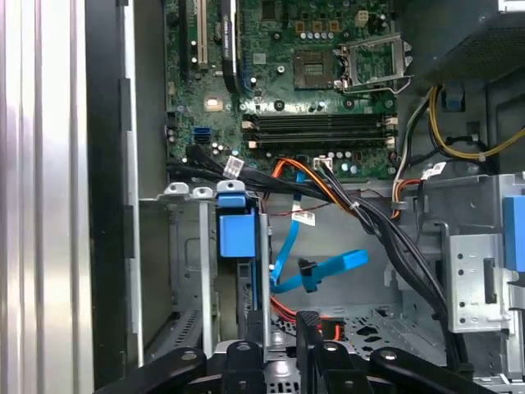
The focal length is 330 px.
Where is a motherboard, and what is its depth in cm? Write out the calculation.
Position in the image: (272, 80)
Endpoints: (166, 89), (399, 89)
Span in pixels = 399 − 166 = 233 px
True span ≈ 24.3 cm
Depth = focal length × true span ÷ span in pixels = 330 × 24.3 ÷ 233 = 34.4 cm
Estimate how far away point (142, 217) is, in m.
0.27
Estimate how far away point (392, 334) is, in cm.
29.9
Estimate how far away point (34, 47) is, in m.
0.37
